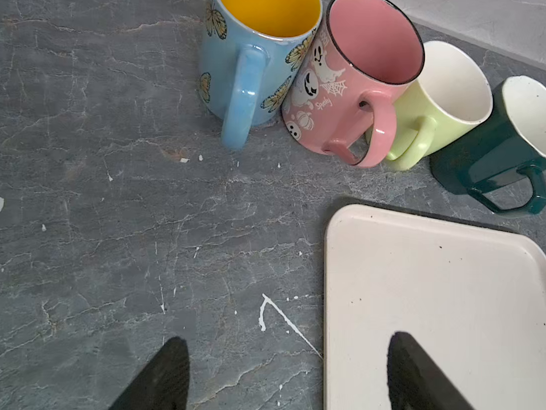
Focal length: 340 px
**Would nudging the camera leftward bring the pale green mug located at (428, 133) closer to the middle of the view?**
No

**In a coordinate system for this image where y increases upward, would the pink mug located at (365, 56) get a lower y value than the pale green mug located at (428, 133)?**
No

**Which side of the pale green mug located at (428, 133), right or left as the camera sees it, would you poke so that it slides closer to the teal handle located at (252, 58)?**
Right

**If the teal handle were packed so it is in the same image column as the pink mug located at (365, 56), would that mean pushing it right?**
Yes

